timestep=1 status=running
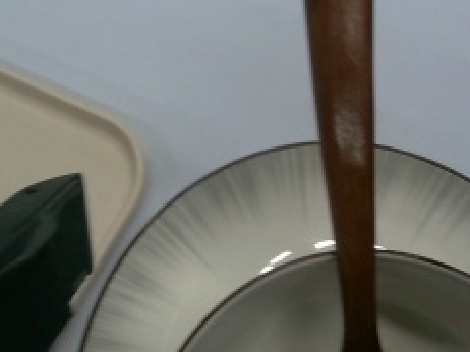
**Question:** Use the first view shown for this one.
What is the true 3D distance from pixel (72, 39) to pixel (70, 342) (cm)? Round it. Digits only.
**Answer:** 16

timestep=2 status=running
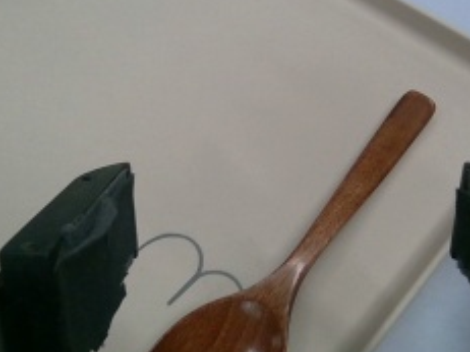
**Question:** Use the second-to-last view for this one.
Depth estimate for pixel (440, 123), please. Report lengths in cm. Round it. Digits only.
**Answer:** 21

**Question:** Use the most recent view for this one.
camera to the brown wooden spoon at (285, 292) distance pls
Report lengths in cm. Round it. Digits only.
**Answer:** 16

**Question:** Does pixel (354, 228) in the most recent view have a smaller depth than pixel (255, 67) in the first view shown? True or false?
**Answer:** true

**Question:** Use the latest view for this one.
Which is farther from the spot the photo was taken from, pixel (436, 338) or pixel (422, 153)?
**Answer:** pixel (422, 153)

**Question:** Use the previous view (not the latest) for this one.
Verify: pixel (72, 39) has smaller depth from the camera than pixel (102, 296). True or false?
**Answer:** false

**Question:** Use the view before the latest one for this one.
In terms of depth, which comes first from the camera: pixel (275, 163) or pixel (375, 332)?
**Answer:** pixel (375, 332)

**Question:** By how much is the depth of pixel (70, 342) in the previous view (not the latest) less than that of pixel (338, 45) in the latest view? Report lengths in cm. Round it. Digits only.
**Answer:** 4

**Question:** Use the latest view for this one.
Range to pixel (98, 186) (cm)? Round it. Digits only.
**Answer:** 9

